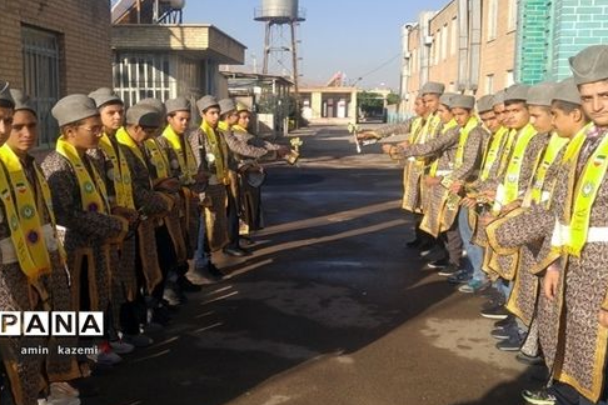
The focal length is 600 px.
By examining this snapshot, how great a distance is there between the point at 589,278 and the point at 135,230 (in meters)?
3.14

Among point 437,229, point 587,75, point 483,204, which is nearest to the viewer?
point 587,75

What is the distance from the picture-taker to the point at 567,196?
2.95m

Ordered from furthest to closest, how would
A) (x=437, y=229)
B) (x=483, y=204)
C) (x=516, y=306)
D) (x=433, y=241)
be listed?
1. (x=433, y=241)
2. (x=437, y=229)
3. (x=483, y=204)
4. (x=516, y=306)

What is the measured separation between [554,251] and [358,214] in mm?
7505

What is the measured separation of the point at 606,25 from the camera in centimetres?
654

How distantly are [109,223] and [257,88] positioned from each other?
96.4ft

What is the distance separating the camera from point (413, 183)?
287 inches

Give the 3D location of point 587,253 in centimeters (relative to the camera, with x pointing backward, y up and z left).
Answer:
(-276, -23, -129)

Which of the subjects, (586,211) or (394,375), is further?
(394,375)

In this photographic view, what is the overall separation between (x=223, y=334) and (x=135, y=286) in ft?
2.86

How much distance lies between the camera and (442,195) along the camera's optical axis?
644 centimetres

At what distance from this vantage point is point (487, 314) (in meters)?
5.53

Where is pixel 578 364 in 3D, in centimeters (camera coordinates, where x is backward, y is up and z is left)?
(-283, -75, -127)

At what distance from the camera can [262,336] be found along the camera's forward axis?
4.97 meters

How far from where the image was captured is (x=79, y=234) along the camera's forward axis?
12.3 ft

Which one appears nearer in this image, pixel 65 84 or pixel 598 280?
pixel 598 280

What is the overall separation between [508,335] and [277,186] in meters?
9.43

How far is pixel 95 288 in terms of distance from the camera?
388 centimetres

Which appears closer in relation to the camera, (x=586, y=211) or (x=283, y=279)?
(x=586, y=211)

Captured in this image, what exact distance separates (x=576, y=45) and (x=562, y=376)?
4793 millimetres

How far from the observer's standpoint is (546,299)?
315cm

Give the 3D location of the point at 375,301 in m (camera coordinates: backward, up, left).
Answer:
(-5.87, -0.96, -0.69)
